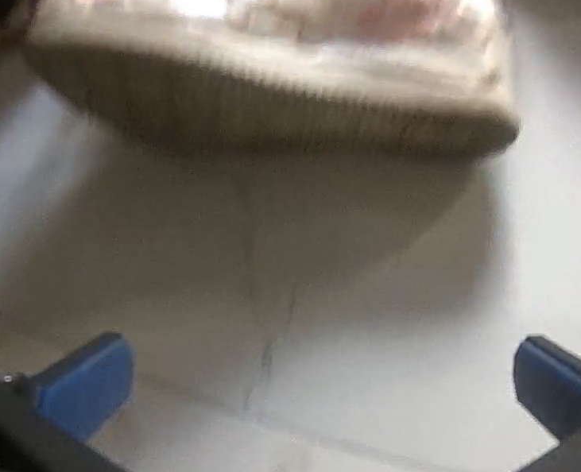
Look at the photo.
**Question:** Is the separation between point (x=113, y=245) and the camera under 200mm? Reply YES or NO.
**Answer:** NO

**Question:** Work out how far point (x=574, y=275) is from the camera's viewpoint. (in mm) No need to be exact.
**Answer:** 438mm

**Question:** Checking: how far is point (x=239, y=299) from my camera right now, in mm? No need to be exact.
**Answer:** 447mm

